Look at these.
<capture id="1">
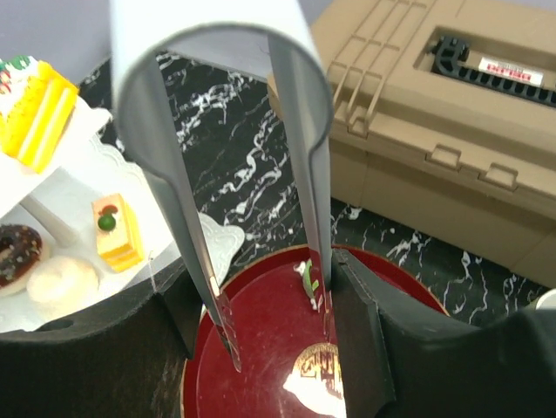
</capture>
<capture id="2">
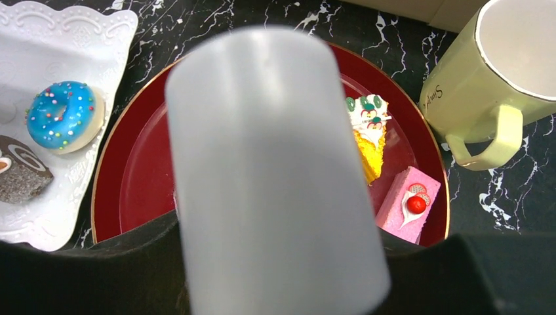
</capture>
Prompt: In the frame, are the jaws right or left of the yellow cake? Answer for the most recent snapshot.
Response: left

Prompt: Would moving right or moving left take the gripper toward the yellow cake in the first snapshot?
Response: left

